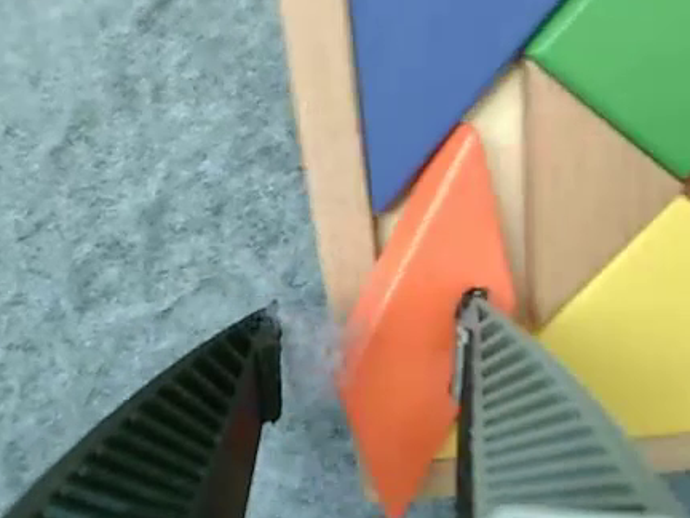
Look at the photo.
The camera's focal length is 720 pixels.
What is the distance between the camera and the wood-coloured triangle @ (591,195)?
12.0cm
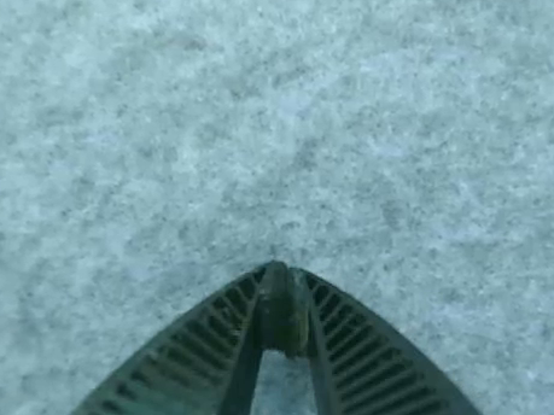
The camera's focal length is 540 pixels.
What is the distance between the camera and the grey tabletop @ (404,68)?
12.9cm
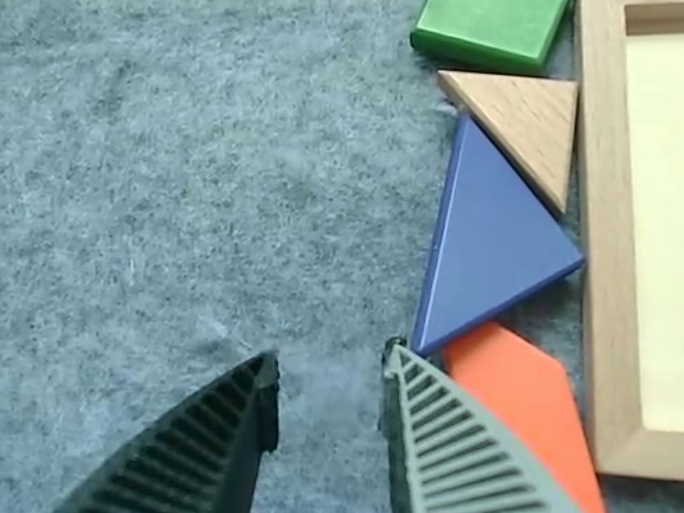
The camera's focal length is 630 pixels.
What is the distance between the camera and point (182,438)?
9.8cm
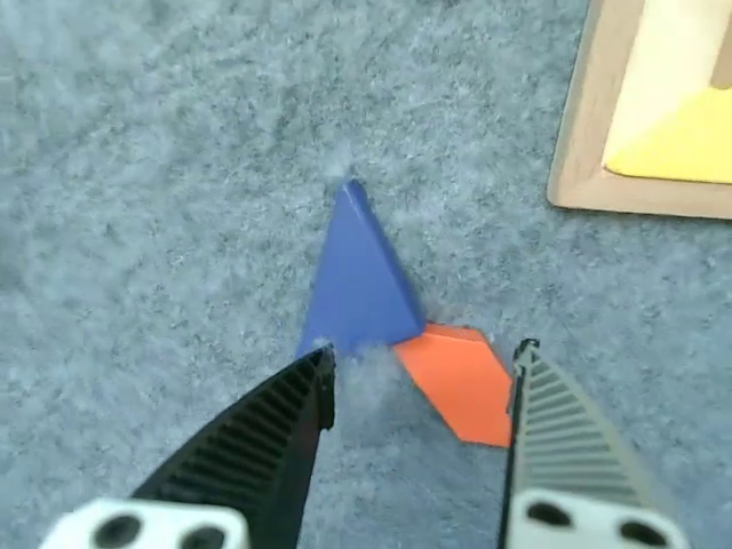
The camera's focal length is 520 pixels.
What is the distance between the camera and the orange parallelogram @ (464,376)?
15.9cm
